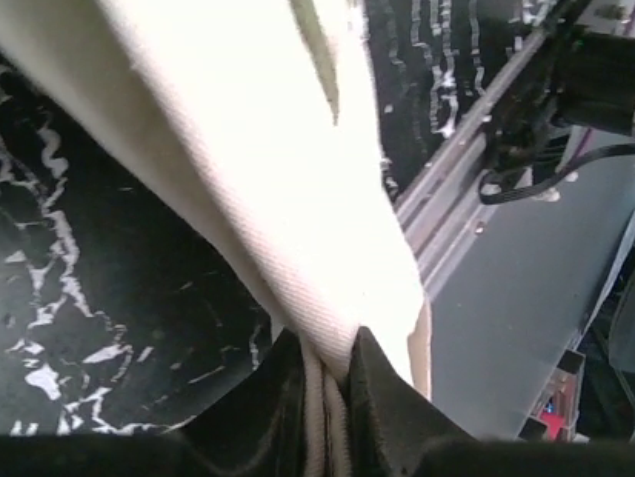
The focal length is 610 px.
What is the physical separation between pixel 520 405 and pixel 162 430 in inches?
21.71

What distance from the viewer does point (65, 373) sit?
186 millimetres

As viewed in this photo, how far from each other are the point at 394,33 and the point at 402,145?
0.186 feet

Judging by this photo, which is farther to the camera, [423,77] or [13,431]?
[423,77]

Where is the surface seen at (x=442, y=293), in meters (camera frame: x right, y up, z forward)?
(0.081, -0.036, 0.389)

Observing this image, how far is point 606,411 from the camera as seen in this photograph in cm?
310.0

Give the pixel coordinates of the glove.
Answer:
(236, 117)

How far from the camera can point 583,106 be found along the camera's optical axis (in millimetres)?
397

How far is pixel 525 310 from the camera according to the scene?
556mm

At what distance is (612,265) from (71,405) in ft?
2.605

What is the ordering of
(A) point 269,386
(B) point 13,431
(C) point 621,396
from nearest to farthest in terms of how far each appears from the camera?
1. (A) point 269,386
2. (B) point 13,431
3. (C) point 621,396

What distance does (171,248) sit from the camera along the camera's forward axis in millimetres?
204

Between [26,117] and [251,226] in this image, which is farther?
[26,117]

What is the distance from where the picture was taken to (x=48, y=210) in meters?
0.165

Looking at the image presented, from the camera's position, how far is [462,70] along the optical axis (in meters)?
0.321

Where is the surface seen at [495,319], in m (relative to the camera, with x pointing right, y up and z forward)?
(0.149, -0.068, 0.498)

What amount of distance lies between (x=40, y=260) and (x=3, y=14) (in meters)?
0.069

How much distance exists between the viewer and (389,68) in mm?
269
